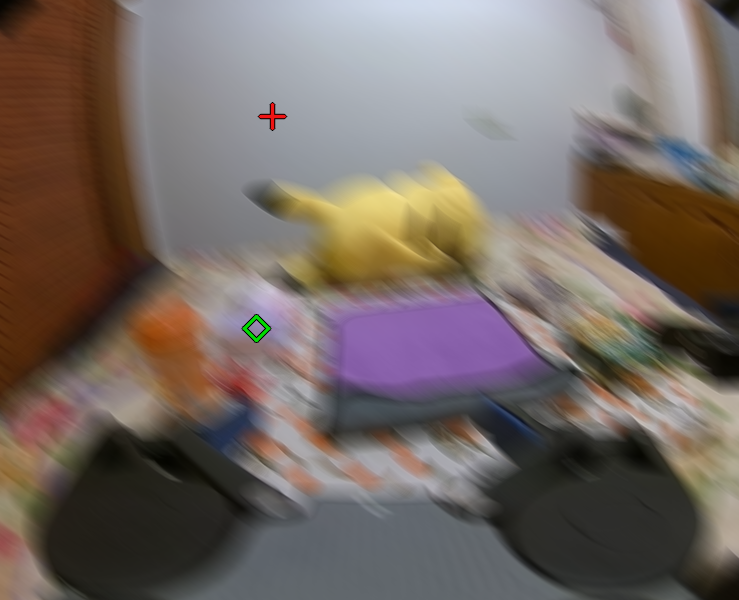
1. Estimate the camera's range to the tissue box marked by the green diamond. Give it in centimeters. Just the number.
46.2
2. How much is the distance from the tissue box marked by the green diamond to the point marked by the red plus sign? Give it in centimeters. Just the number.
152.8
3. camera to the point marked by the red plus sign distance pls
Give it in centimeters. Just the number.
150.0
